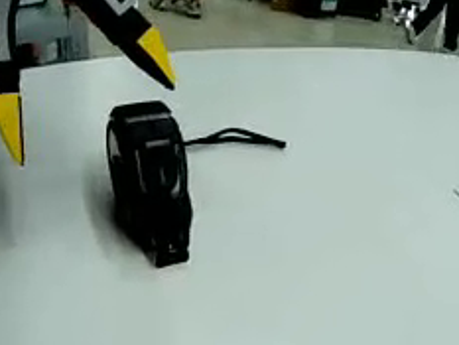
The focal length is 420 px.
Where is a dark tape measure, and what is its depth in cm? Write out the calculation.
Pixel: (142, 135)
Edges: (140, 103), (160, 267)
Span in the image = sqrt((160 - 140)^2 + (267 - 103)^2) = 165 px
True span: about 11.3 cm
Depth = focal length * true span / span in the image = 420 * 11.3 / 165 = 28.8 cm
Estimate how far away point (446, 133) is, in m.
0.500
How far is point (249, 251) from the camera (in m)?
0.297
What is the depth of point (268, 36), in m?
3.494
